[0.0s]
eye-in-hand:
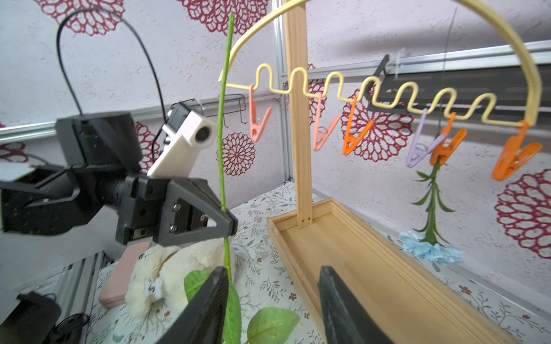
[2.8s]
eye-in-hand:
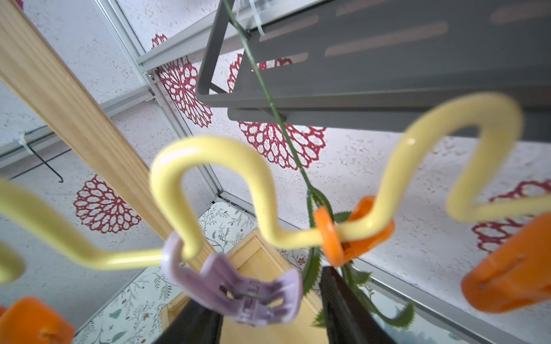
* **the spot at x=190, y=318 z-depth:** 6.3 cm
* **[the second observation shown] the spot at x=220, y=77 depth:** 35.8 cm
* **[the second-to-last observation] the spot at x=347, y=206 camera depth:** 71.9 cm
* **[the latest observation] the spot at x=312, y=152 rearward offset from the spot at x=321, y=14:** 16.2 cm
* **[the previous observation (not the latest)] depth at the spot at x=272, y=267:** 49.6 cm
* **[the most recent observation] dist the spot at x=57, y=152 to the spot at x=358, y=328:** 62.1 cm
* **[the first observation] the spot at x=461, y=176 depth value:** 42.9 cm
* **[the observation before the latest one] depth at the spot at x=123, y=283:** 46.0 cm
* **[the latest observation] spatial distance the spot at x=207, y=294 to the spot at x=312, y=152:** 28.0 cm
